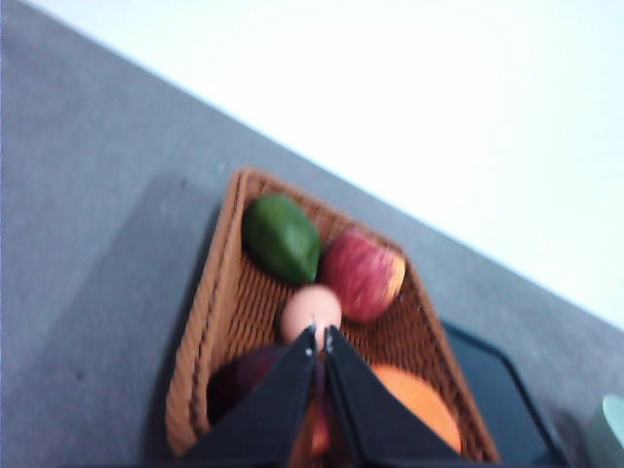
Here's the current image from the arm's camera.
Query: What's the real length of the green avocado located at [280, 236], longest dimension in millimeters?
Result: 81 millimetres
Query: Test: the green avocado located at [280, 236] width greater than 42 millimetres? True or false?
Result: True
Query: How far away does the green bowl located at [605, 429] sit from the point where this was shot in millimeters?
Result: 417 millimetres
